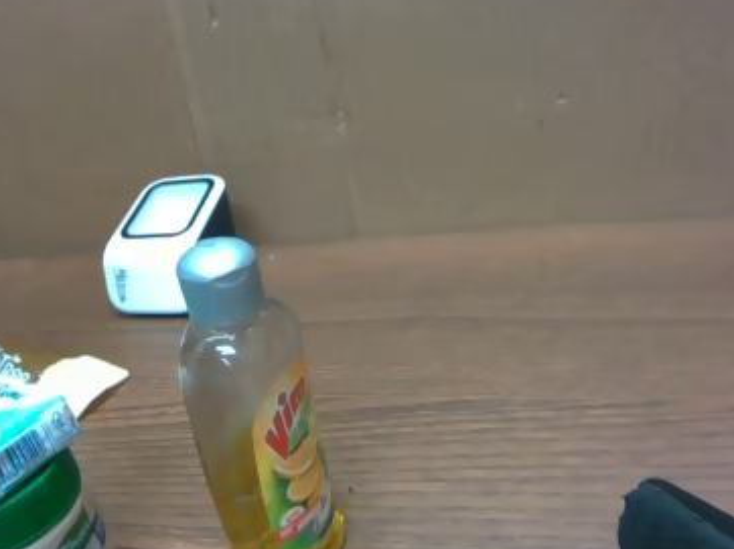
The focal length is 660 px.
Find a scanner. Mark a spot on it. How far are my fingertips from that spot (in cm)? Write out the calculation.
Where the fingertips would meet: pixel (309, 511), depth ≈ 9.5 cm
Scanner: pixel (165, 244), depth ≈ 55.3 cm
Ahead = object depth - fingertip depth = 55.3 - 9.5 = 45.8 cm
Right of the fingertips ≈ -12.2 cm
Down from the fingertips ≈ -5.7 cm
Straight-line distance = √(ahead² + right² + down²) = √(45.8² + (-12.2)² + (-5.7)²) = 47.7 cm
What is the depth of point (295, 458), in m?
0.27
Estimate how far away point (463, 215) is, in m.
0.61
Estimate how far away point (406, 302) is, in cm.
52.0
